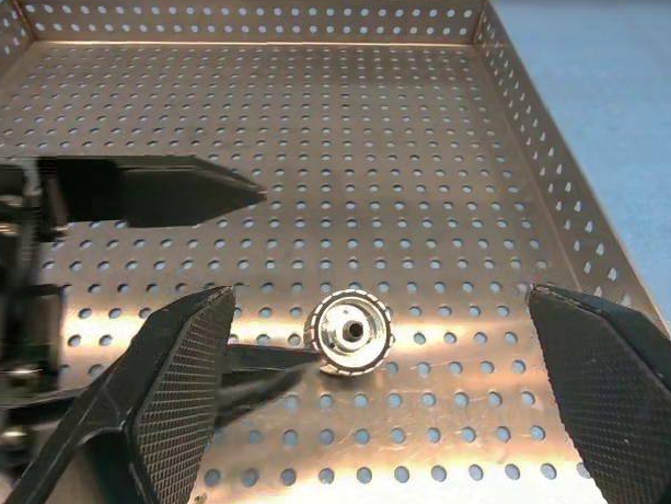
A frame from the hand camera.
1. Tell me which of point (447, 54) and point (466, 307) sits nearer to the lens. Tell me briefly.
point (466, 307)
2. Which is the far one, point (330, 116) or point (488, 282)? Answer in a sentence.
Point (330, 116) is the more distant one.
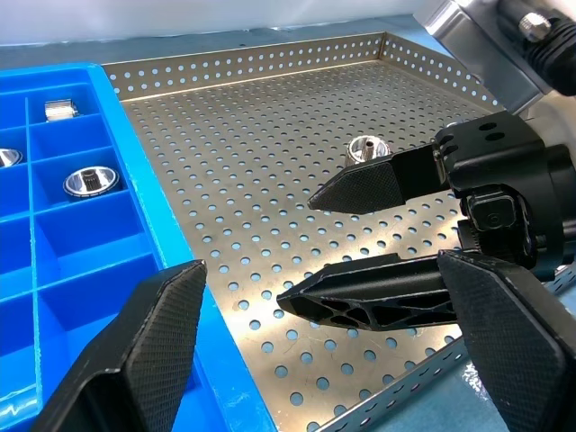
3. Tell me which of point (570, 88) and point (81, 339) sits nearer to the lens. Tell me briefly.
point (570, 88)
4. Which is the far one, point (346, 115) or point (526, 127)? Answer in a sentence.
Point (346, 115) is the more distant one.
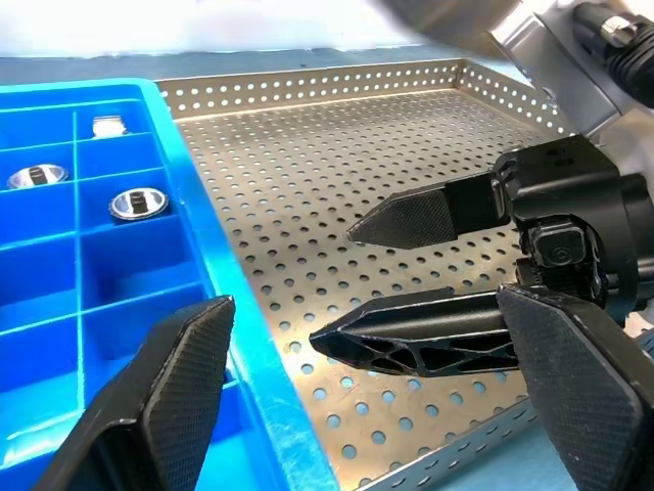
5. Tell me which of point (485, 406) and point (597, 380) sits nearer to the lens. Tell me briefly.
point (597, 380)
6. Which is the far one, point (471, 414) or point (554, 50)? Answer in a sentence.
Point (471, 414) is the more distant one.
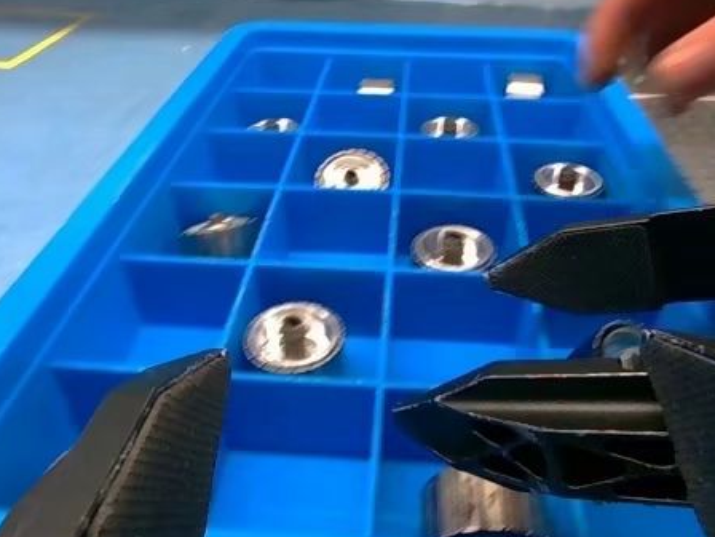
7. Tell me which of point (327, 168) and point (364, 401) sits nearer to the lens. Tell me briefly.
point (364, 401)
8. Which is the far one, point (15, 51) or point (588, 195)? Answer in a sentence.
Point (15, 51) is the more distant one.
